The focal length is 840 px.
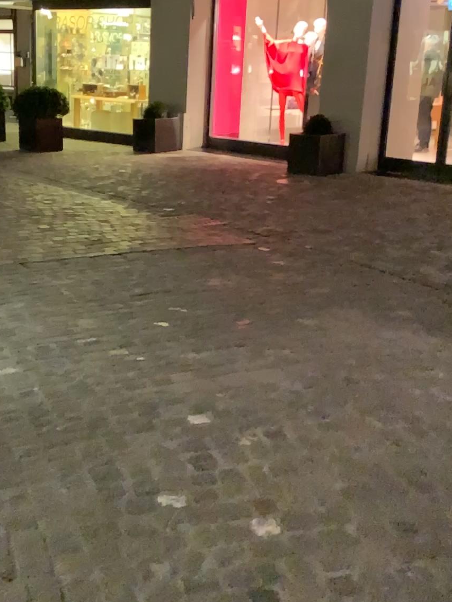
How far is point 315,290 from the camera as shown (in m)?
4.97

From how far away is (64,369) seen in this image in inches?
140

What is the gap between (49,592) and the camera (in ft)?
6.91

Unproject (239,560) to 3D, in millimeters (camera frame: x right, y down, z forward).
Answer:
(36, 694, 2283)

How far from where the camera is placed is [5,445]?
2842mm

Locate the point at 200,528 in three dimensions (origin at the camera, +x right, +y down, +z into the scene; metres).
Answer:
(-0.08, 0.65, 2.43)

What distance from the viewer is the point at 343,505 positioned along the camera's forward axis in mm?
2585

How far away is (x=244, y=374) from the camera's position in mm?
3599

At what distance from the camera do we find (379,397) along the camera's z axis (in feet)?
11.2

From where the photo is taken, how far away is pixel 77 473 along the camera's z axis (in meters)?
2.70

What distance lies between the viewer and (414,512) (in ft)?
8.43
